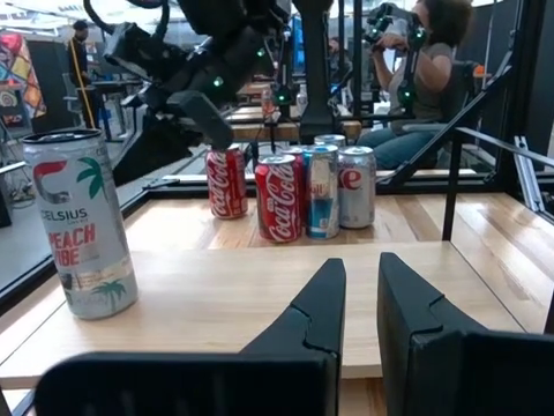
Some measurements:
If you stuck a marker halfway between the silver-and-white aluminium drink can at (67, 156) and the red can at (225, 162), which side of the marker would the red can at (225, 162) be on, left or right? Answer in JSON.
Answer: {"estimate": "right"}
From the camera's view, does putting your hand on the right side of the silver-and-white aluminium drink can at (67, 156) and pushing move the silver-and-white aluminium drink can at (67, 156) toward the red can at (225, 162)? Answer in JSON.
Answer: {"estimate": "no"}
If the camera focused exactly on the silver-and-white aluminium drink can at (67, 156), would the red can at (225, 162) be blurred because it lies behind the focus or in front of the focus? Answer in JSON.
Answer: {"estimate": "behind the focus"}
